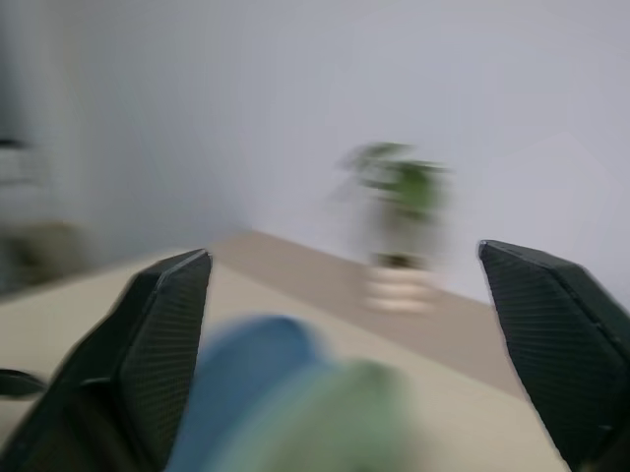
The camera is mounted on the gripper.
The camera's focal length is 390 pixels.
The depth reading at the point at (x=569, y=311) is 6.7 centimetres.
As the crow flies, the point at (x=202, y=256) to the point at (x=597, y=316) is 8.0 centimetres.
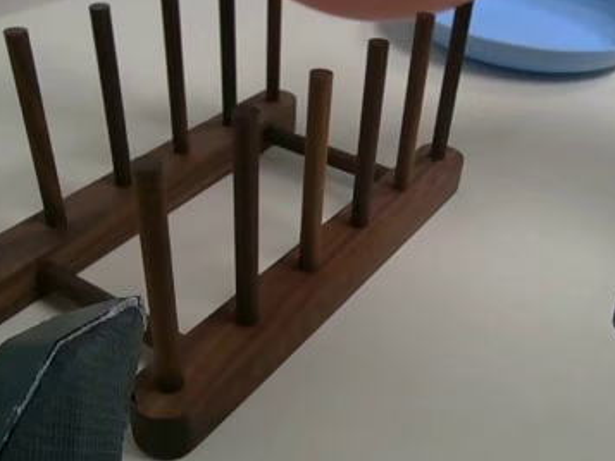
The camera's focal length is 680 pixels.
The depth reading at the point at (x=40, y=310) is 25.5 centimetres.
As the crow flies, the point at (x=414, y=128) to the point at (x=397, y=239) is 4.9 centimetres.
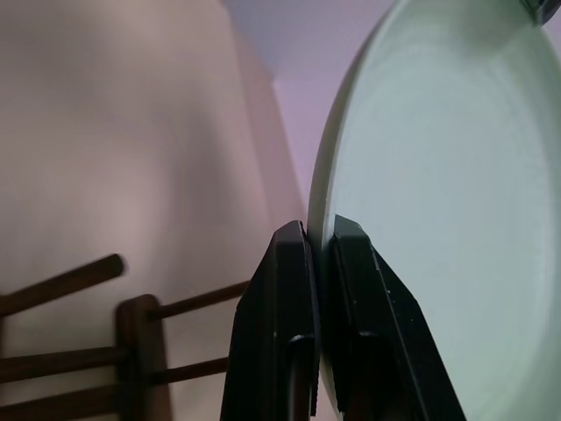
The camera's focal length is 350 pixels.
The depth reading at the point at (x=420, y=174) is 13.8 centimetres.
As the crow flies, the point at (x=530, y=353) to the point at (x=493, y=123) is 11.3 centimetres.
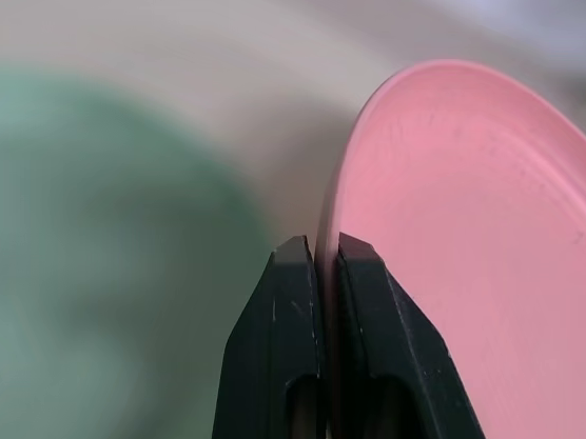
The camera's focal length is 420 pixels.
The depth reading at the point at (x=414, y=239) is 14.6 centimetres.
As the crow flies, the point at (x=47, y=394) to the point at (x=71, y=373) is 0.8 centimetres.
